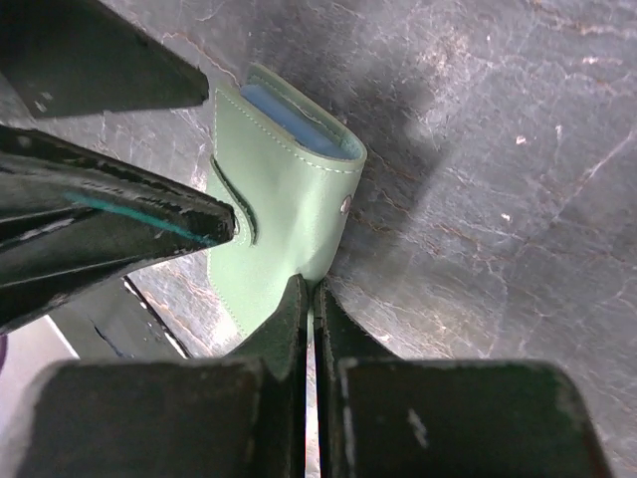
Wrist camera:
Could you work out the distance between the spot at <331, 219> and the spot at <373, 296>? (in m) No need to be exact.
About 0.06 m.

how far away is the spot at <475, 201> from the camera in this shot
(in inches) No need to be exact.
Around 5 in.

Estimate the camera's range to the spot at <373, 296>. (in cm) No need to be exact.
I'd say 17 cm.

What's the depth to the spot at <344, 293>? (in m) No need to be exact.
About 0.18 m.

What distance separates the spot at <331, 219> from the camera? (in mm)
122 mm from the camera.

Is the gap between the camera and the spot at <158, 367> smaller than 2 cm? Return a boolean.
false

